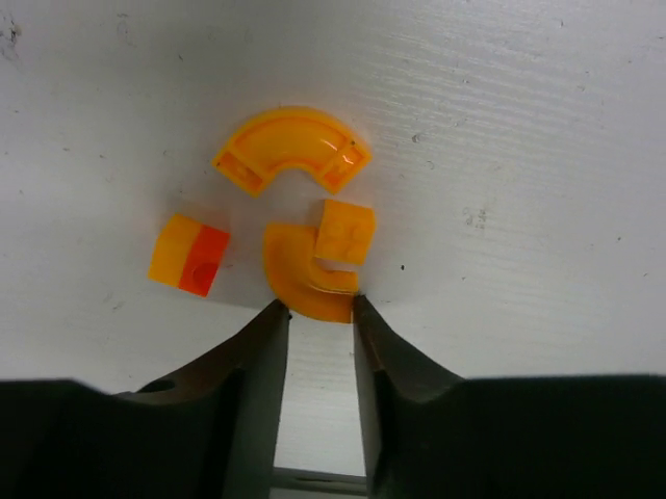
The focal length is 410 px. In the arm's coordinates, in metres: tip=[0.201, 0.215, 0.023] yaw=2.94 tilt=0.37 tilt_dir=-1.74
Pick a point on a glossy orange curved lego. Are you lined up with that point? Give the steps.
Glossy orange curved lego: at (301, 276)
Where the gripper would land: (320, 305)
Offset right in the image ≈ -0.006 m
Offset up in the image ≈ 0.014 m
Image right, in the arm's axes = (cos(yaw), sin(yaw)) = (cos(2.94), sin(2.94)) = (-0.980, 0.200)
Image up, in the arm's axes = (-sin(yaw), cos(yaw)) = (-0.200, -0.980)
Move = offset right * image right + offset up * image up = -0.006 * (-0.980, 0.200) + 0.014 * (-0.200, -0.980) = (0.003, -0.015) m
New position = tip + move = (0.201, 0.215) + (0.003, -0.015) = (0.204, 0.200) m
Length of the move = sqrt(0.003^2 + (-0.015)^2) = 0.015 m
Lined up (within 0.02 m)? 0.015 < 0.02, so yes
